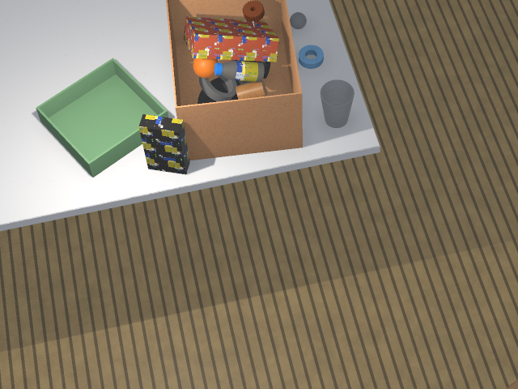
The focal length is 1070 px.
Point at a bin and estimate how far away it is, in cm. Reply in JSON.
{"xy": [99, 116], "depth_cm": 278.9}
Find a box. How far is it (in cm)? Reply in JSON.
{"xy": [230, 39], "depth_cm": 263.5}
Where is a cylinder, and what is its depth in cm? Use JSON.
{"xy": [251, 90], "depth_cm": 266.4}
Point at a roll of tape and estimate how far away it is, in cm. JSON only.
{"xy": [312, 51], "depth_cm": 286.5}
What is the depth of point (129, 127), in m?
2.766
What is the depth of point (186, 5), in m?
2.805
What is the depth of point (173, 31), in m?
2.883
